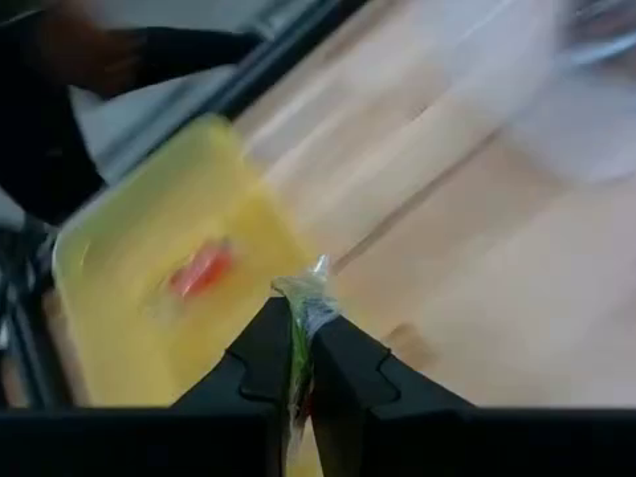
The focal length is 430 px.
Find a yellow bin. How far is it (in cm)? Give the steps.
Position in the image: (151, 339)
Edges: (74, 349), (266, 193)
Span in the image = sqrt((266 - 74)^2 + (349 - 193)^2) = 247 px
True span: about 14.5 cm
Depth = focal length * true span / span in the image = 430 * 14.5 / 247 = 25.2 cm
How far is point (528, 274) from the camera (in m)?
0.203
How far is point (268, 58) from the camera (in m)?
0.294
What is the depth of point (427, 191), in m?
0.236
